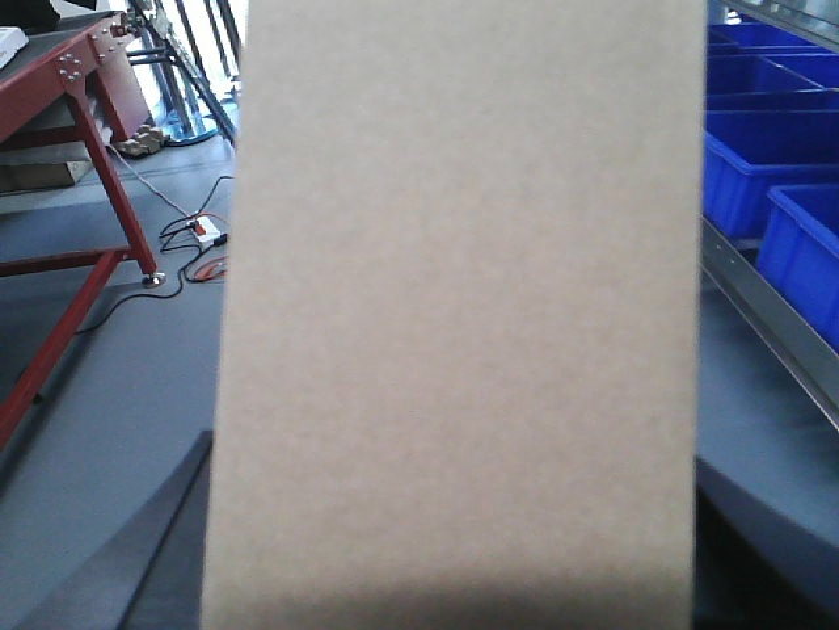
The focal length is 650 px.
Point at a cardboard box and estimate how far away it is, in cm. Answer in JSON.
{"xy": [459, 330], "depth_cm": 7.3}
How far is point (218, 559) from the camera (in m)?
0.073
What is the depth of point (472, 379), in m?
0.073
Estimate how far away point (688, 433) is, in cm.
7.4
